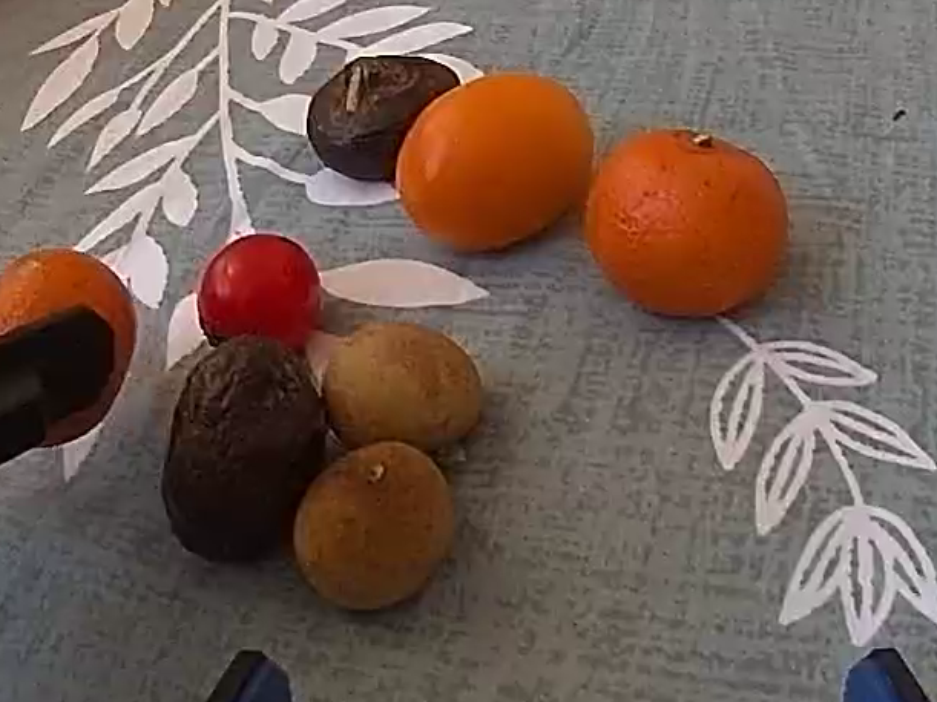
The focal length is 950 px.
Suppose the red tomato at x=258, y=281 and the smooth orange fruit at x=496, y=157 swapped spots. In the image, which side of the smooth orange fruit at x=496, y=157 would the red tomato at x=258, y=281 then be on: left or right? right
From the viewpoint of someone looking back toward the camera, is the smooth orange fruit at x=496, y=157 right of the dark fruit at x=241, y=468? no
